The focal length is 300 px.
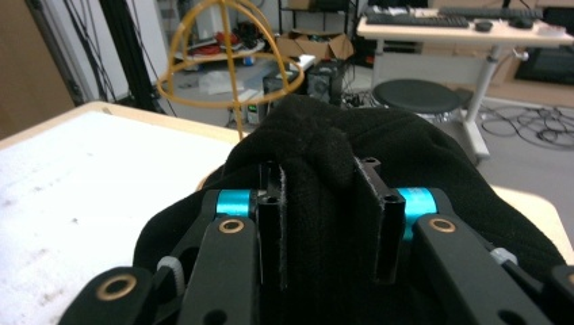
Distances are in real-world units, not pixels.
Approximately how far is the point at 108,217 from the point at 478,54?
185.7cm

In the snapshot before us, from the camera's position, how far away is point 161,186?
452 millimetres

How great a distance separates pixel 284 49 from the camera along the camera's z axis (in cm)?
266.2

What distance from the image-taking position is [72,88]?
1.87m

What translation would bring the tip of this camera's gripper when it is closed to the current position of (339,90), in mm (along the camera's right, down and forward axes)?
(330, -472, 1788)

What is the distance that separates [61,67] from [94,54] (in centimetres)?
85.7

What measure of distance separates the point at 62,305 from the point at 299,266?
0.34 m

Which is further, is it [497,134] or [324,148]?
[497,134]

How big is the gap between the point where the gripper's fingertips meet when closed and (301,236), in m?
0.03

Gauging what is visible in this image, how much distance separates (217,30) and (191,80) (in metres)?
0.69

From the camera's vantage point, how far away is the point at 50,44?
1.69 metres

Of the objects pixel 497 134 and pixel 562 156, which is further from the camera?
pixel 497 134

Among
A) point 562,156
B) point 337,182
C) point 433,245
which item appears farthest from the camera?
point 562,156

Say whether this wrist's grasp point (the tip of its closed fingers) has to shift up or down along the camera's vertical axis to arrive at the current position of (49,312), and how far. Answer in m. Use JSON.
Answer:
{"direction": "down", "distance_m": 0.145}

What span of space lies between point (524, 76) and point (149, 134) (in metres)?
2.52

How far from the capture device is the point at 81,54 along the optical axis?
1743 mm

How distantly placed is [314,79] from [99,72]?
110.0cm

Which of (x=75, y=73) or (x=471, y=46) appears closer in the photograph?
(x=471, y=46)

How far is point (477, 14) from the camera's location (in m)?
1.39

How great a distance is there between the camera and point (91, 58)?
46.27 inches

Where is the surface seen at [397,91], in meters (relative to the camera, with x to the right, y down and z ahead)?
(0.415, -0.265, 1.101)

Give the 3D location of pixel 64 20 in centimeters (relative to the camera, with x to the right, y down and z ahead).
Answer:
(-123.2, -78.2, 161.9)

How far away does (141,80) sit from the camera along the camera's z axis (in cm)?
142.0

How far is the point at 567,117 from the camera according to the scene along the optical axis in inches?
74.88

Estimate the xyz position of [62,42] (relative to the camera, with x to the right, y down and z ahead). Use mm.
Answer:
(-1295, -692, 1691)

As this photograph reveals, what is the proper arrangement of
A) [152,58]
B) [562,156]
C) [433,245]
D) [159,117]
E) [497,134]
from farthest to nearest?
[152,58], [497,134], [562,156], [159,117], [433,245]

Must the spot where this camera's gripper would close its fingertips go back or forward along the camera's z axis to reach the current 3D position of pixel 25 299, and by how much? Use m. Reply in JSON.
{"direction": "forward", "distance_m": 0.195}
